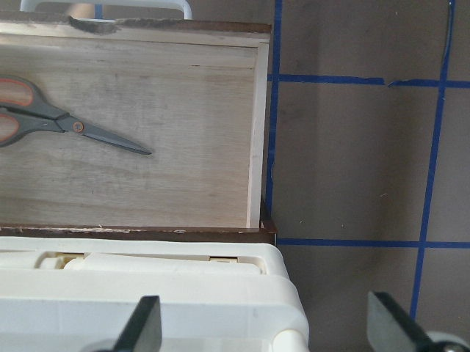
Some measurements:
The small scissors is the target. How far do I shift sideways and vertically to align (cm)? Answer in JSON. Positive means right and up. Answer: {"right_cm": -23.2, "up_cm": 10.4}
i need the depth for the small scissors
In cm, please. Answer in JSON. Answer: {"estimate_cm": 35.3}
